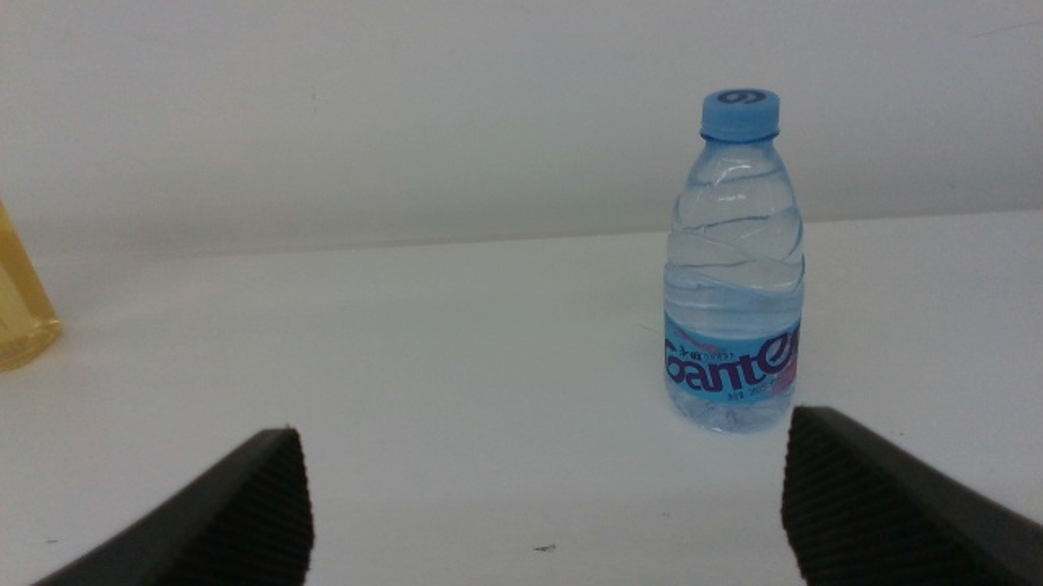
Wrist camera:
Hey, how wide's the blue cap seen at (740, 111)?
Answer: 3.0 centimeters.
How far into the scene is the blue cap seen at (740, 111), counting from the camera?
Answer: 30.4 centimeters.
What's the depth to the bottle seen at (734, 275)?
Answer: 32.7 centimeters.
